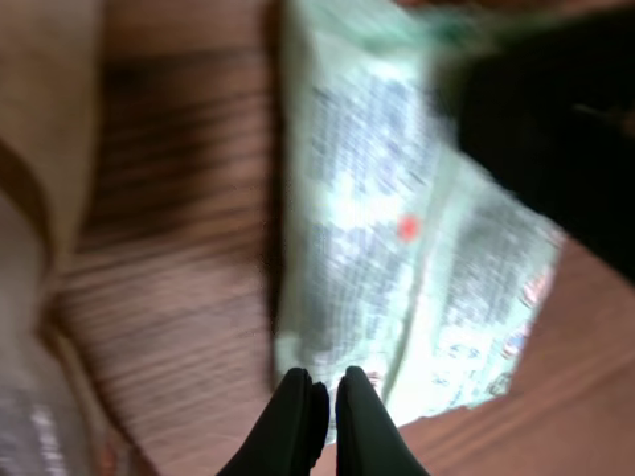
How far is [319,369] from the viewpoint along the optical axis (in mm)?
126

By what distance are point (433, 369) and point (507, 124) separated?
0.098 meters

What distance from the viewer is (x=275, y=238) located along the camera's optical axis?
0.112 m

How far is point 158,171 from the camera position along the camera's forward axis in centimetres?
9.5

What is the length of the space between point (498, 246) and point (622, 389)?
142 mm

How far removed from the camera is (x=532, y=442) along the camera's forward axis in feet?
0.659

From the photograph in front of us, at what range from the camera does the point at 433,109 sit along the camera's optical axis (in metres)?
0.105

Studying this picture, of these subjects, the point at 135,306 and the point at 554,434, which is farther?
the point at 554,434

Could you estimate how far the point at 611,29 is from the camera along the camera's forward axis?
0.057 meters

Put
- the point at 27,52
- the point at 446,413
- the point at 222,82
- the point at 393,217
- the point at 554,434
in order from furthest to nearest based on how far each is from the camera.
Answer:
1. the point at 554,434
2. the point at 446,413
3. the point at 393,217
4. the point at 222,82
5. the point at 27,52

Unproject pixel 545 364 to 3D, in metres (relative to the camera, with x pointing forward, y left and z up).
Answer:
(0.177, -0.094, -0.052)

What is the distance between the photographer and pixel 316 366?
12.6 cm

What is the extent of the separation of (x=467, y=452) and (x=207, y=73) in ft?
0.602

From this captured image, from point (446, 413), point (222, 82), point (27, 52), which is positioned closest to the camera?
point (27, 52)

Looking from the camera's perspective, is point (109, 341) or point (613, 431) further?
point (613, 431)

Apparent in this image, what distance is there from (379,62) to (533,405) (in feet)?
0.546

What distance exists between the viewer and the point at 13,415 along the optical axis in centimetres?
8.2

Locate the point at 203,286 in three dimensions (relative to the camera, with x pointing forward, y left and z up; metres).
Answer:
(0.111, 0.030, -0.012)

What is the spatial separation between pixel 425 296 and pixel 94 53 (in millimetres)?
103

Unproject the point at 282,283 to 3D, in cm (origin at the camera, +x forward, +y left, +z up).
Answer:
(11.9, 1.0, -1.3)

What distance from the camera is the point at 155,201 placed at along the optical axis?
9.8cm

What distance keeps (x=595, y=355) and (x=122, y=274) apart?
0.193m
